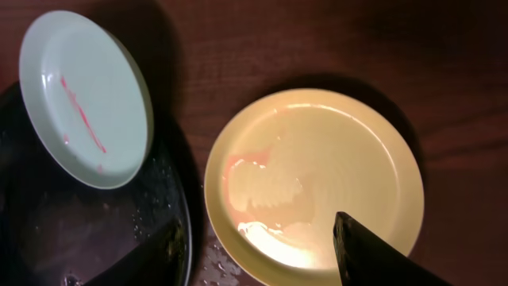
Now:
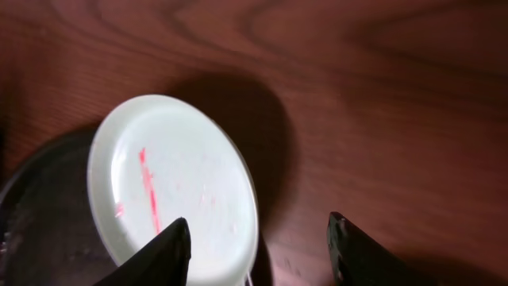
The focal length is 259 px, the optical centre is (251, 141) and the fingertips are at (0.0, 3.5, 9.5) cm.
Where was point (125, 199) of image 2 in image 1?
[65, 122]
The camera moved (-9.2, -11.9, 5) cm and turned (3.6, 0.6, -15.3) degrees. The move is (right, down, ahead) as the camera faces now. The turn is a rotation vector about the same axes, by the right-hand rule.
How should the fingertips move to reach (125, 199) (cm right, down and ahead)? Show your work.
Match in image 1: (65, 122)
Lens distortion: small
Without the rotation = (65, 122) rotated by (-3.6, -0.6, 15.3) degrees = (72, 89)
Disparity in y = 89 − 199 = -110 px
Pixels from centre = 89 − 141 = -52 px
Depth = (focal length × move down − pixels from centre × move ahead) ÷ disparity = (259 × (-11.9) − (-52) × 5) ÷ (-110) = (-3082.1 − (-260)) ÷ (-110) = -2822.1 ÷ (-110) = 25.7 cm
Right of the camera ≈ -12.6 cm
Down from the camera ≈ 5.8 cm
Offset = (right, down, depth) − fingertips = (-12.6, 5.8, 25.7) − (0.0, 3.5, 9.5) = (-12.6, 2.3, 16.2) cm
Between the fingers? no
